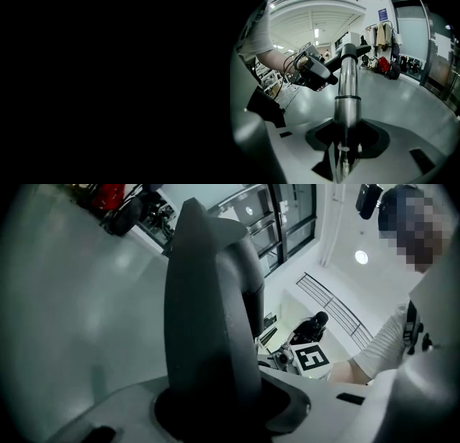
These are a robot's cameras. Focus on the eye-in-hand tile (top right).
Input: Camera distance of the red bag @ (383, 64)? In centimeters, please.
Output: Maybe 115.4 cm.
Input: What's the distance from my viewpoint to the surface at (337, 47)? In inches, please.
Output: Estimated at 179.1 in.
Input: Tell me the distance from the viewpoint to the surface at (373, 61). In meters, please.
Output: Around 1.456 m.
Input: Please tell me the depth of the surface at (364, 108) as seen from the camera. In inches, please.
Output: The depth is 21.4 in.
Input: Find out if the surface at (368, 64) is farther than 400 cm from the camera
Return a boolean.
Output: false
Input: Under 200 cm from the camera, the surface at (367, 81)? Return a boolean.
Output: true
